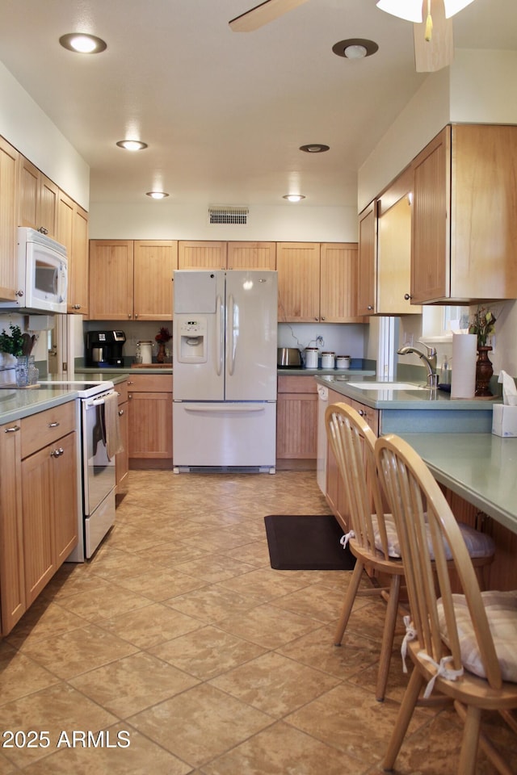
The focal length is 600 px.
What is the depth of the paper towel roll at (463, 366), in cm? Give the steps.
Edges: (465, 332), (462, 399)
Actual span: about 29.3 cm
Span in pixels = sqrt((465 - 462)^2 + (399 - 332)^2) = 67 px
Depth = focal length * actual span / span in pixels = 600 * 29.3 / 67 = 262.4 cm
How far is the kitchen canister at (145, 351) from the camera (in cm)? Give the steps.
Edges: (145, 341), (145, 364)
Actual span: about 22.8 cm
Span in pixels = 364 - 341 = 23 px
Depth = focal length * actual span / span in pixels = 600 * 22.8 / 23 = 594.8 cm
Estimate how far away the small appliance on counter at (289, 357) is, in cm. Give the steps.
Edges: (277, 358), (302, 358)
Actual span: about 23.8 cm
Span in pixels = 302 - 277 = 25 px
Depth = focal length * actual span / span in pixels = 600 * 23.8 / 25 = 571.2 cm
